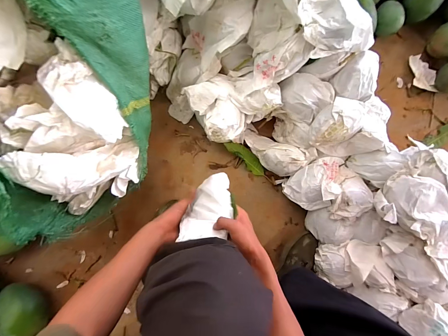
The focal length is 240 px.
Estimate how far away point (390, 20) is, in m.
0.729
